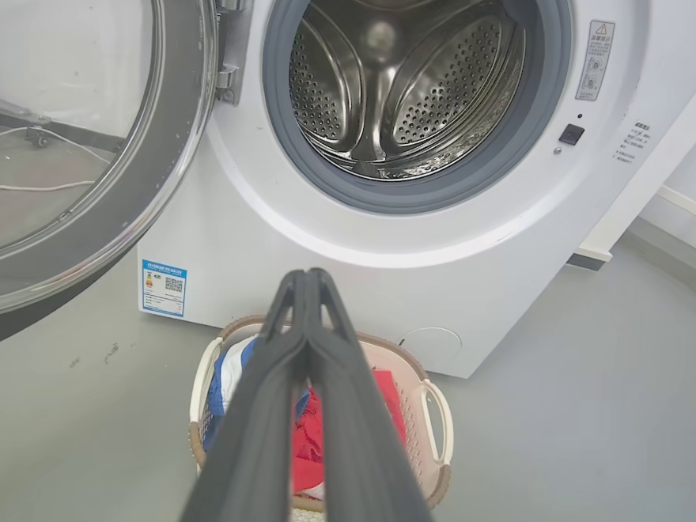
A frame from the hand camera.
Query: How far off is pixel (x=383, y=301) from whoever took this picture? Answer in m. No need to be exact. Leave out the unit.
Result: 0.62
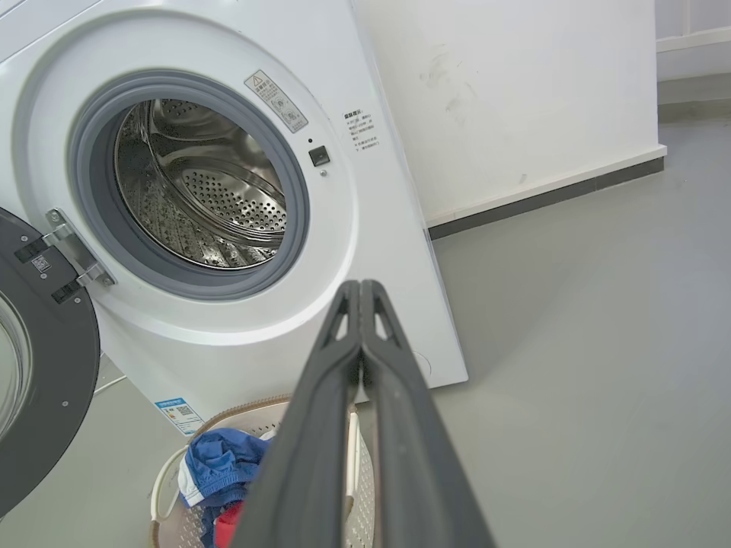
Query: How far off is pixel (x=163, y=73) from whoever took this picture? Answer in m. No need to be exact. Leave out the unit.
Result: 0.43
